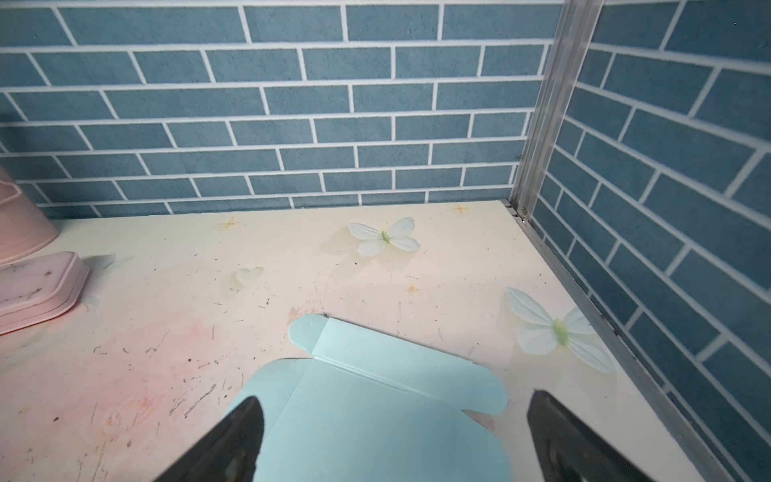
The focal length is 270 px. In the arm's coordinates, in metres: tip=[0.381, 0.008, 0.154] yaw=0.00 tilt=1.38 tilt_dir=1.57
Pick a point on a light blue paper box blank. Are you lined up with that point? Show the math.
Light blue paper box blank: at (366, 438)
Spot straight below the gripper: below the picture
Offset right in the picture ≈ -0.019 m
Offset up in the picture ≈ 0.040 m
Picture right, in the arm's axes = (cos(yaw), sin(yaw)) = (cos(0.00), sin(0.00)) = (1.000, 0.000)
Picture up, in the arm's axes = (-sin(yaw), cos(yaw)) = (0.000, 1.000)
Move = offset right × picture right + offset up × picture up = -0.019 × (1.000, 0.000) + 0.040 × (0.000, 1.000) = (-0.019, 0.040) m
New position = tip + move = (0.381, 0.008) + (-0.019, 0.040) = (0.362, 0.048) m
Distance to move = √((-0.019)² + 0.040²) = 0.044 m
Lined up (within 0.02 m)? 0.044 ≥ 0.02, so no
